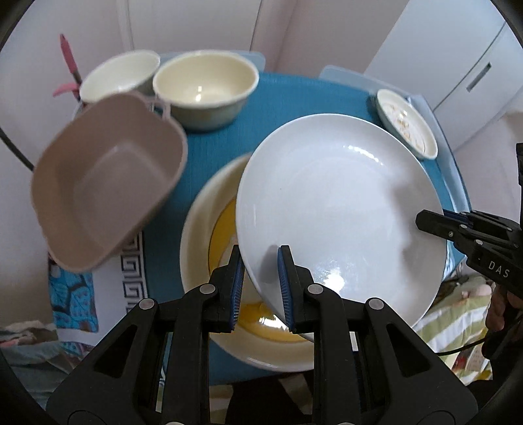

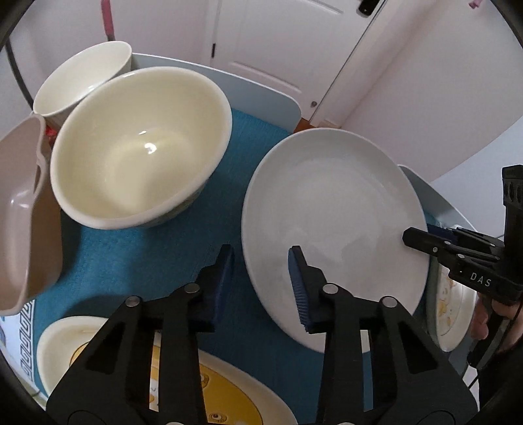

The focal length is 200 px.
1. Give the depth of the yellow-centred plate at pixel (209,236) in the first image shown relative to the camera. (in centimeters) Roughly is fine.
16
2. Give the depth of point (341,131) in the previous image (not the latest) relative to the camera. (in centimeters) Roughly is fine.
13
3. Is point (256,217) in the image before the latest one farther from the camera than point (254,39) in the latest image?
no
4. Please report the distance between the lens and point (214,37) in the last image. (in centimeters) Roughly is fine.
79
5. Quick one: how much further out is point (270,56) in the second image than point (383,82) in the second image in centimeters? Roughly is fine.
15
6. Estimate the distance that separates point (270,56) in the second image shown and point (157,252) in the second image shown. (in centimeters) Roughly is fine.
111
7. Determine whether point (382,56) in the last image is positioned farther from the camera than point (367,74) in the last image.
no
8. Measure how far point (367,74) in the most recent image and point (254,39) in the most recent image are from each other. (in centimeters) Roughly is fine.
60
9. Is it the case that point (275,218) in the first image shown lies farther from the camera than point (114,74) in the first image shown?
no
